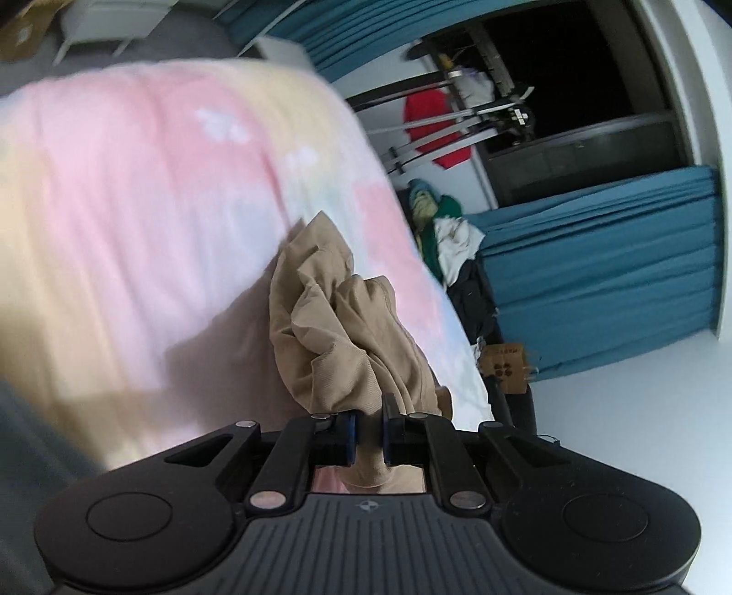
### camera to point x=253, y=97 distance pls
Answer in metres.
0.39 m.

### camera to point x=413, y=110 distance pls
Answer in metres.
1.32 m.

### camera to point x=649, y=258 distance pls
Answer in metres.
1.62 m.

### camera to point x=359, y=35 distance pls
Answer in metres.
1.41 m.

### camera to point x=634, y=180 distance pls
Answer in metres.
1.37 m.

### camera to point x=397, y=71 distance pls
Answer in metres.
1.58 m.

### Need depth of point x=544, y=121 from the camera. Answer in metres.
1.70 m.

